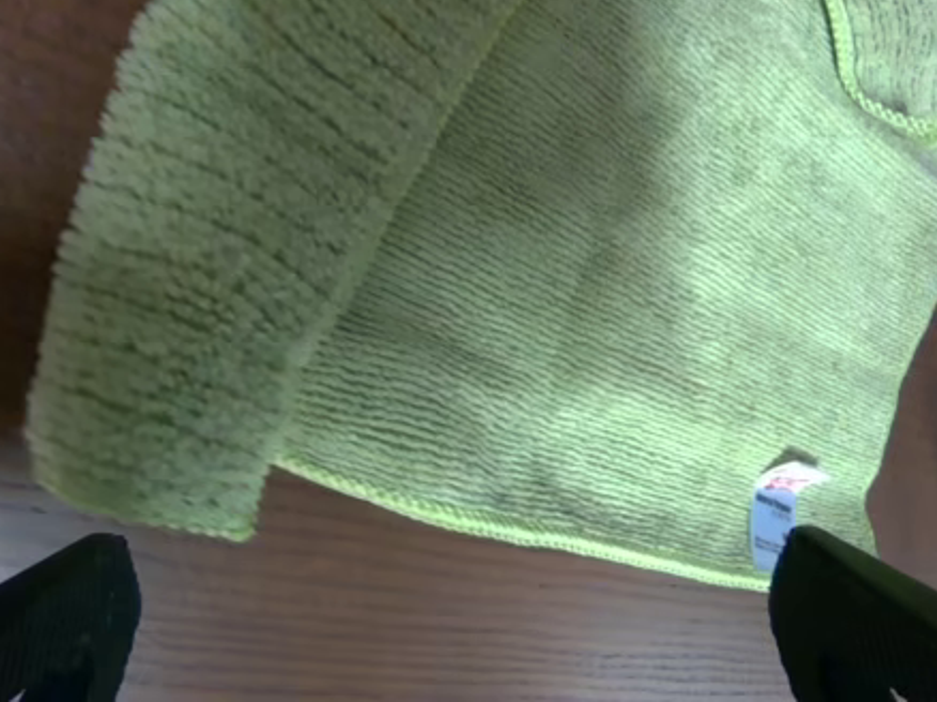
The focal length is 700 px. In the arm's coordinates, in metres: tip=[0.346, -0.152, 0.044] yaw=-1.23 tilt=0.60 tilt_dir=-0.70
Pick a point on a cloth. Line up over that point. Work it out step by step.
Cloth: pixel (518, 217)
Spot straight below the gripper: (317, 457)
Error right in the picture ~ 0.051 m
Error up in the picture ~ 0.046 m
Picture right, in the arm's axes = (cos(yaw), sin(yaw)) = (cos(-1.23), sin(-1.23)) = (0.334, -0.942)
Picture up, in the arm's axes = (-sin(yaw), cos(yaw)) = (0.942, 0.334)
Move = error right * picture right + error up * picture up = 0.051 * (0.334, -0.942) + 0.046 * (0.942, 0.334) = (0.060, -0.033) m
Target = tip + move = (0.346, -0.152) + (0.060, -0.033) = (0.406, -0.185) m
Length of the move = sqrt(0.060**2 + (-0.033)**2) = 0.068 m
Lined up to begin with (within 0.02 m)? 0.068 >= 0.02, so no
